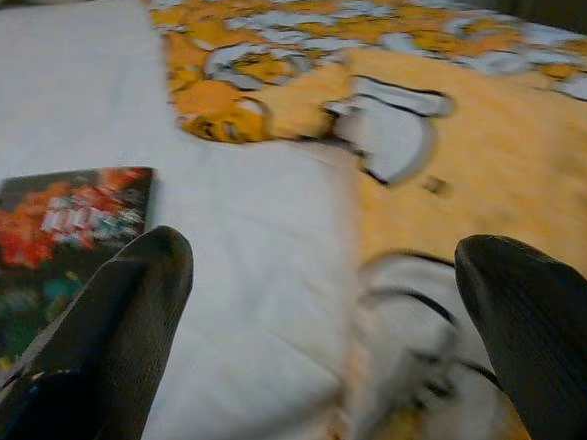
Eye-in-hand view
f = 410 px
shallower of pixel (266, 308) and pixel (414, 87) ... pixel (266, 308)
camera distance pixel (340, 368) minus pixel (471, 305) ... 18.6 cm
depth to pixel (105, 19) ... 87.1 cm
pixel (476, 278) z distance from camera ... 9.4 cm
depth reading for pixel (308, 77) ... 53.1 cm
